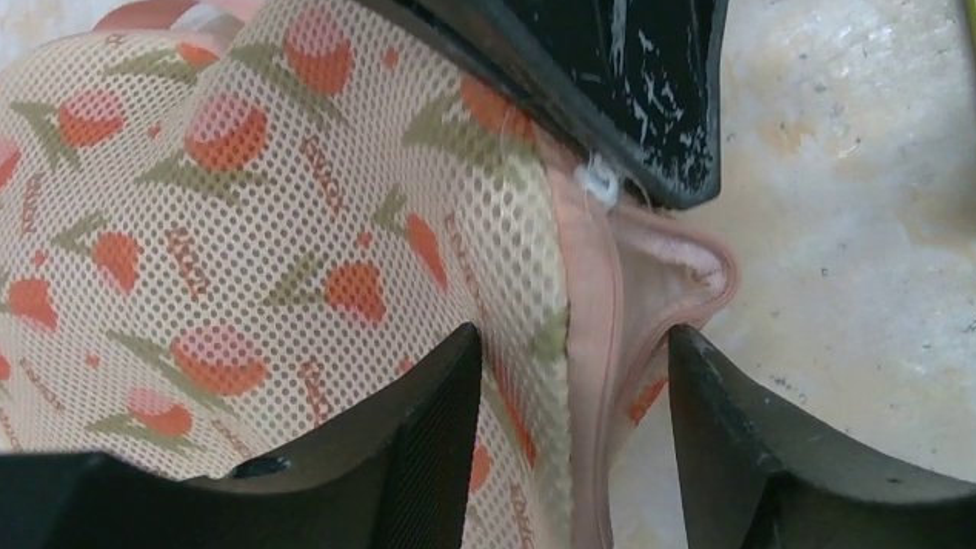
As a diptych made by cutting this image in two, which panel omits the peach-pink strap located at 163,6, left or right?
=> right
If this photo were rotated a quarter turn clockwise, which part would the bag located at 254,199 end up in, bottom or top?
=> top
